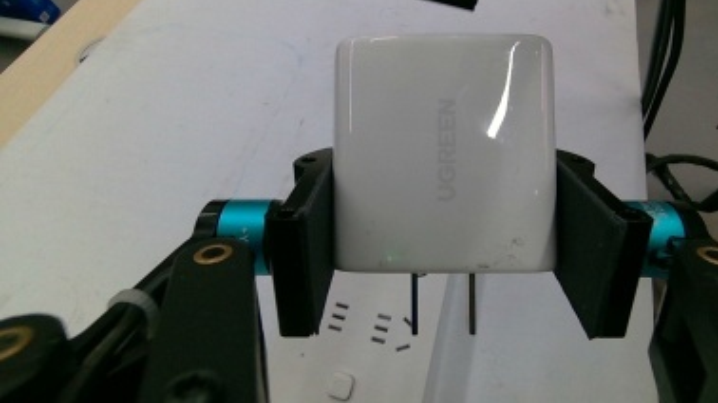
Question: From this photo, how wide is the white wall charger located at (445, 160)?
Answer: 2.0 inches or so.

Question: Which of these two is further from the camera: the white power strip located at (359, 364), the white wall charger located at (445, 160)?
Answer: It's the white power strip.

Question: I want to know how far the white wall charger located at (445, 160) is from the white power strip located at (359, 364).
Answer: About 6.5 inches.

